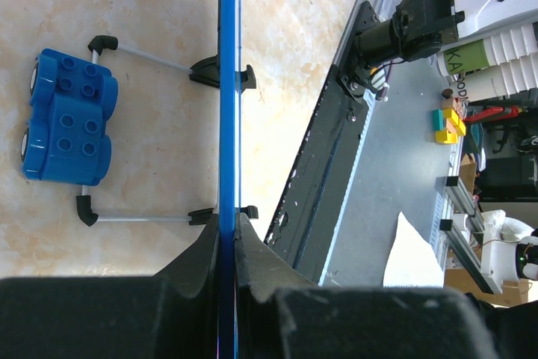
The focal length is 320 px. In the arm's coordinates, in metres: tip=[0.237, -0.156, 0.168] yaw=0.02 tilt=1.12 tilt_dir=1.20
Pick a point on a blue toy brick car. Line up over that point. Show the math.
Blue toy brick car: pixel (66, 145)
Spot straight below the gripper: (116, 219)
Offset right in the picture ≈ -0.050 m
Offset up in the picture ≈ 0.049 m
Picture right, in the arm's axes = (cos(yaw), sin(yaw)) = (cos(0.02), sin(0.02)) = (1.000, 0.020)
Picture up, in the arm's axes = (-sin(yaw), cos(yaw)) = (-0.020, 1.000)
Move = offset right × picture right + offset up × picture up = -0.050 × (1.000, 0.020) + 0.049 × (-0.020, 1.000) = (-0.051, 0.048) m
New position = tip + move = (0.237, -0.156) + (-0.051, 0.048) = (0.186, -0.108) m
Length of the move = √((-0.051)² + 0.048²) = 0.070 m
Lined up to begin with (within 0.02 m)? 0.070 ≥ 0.02, so no
